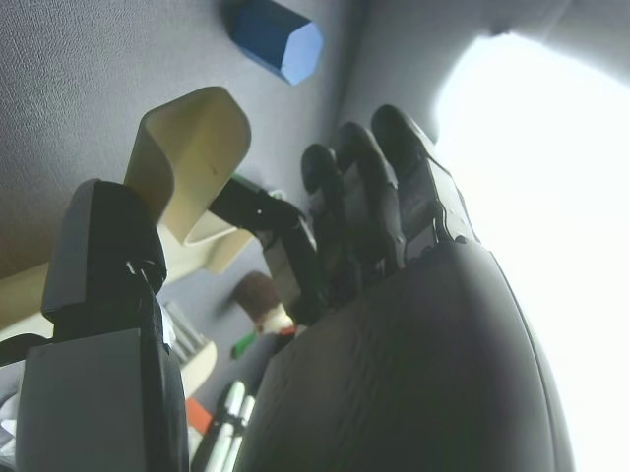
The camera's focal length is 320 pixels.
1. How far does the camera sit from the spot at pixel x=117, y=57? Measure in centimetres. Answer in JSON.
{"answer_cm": 13.0}
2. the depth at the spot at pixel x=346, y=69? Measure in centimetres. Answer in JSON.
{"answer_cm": 27.7}
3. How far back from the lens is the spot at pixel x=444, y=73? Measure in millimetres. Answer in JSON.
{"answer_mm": 232}
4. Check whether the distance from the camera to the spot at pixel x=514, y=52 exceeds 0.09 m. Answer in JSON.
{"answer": true}
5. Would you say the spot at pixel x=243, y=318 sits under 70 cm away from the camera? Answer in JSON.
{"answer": true}
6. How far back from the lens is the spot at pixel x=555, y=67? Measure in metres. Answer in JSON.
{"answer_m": 0.182}
